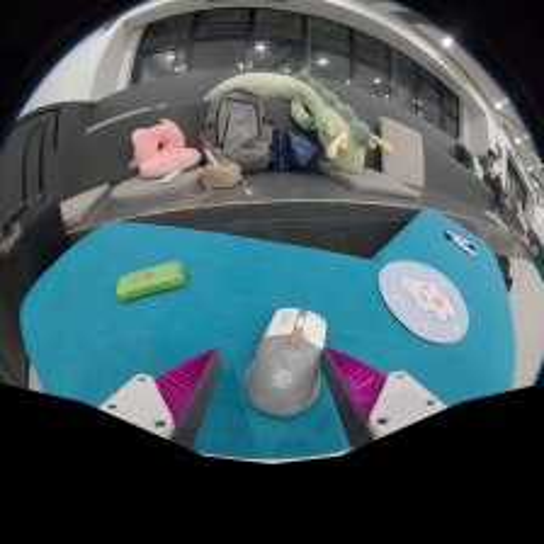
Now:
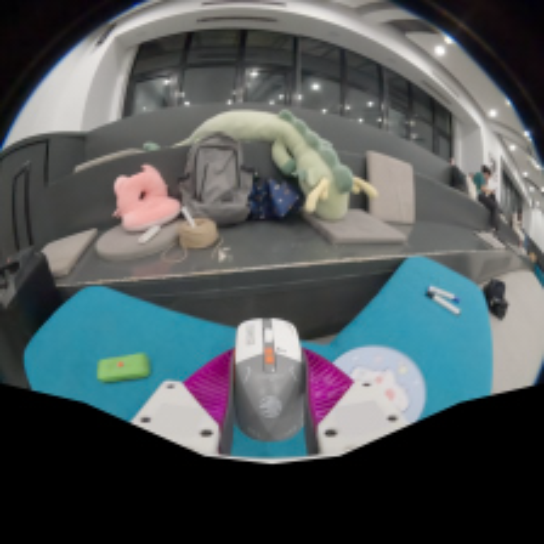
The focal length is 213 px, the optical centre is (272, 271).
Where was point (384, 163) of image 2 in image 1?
[396, 130]
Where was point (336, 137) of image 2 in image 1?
[350, 101]
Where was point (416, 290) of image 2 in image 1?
[436, 232]
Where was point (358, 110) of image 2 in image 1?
[366, 86]
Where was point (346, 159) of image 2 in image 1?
[361, 118]
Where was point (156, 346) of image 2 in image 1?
[191, 258]
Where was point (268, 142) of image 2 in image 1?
[286, 99]
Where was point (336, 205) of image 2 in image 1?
[354, 157]
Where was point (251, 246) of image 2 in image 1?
[276, 186]
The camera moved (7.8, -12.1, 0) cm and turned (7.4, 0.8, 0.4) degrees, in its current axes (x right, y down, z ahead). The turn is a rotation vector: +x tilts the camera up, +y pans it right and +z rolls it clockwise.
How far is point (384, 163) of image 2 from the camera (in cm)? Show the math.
Match in image 1: (396, 130)
Lens distortion: too large to triangulate
Depth by eye ≈ 113.2 cm
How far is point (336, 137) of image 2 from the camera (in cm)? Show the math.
Match in image 1: (350, 101)
Lens distortion: too large to triangulate
Depth by eye ≈ 147.3 cm
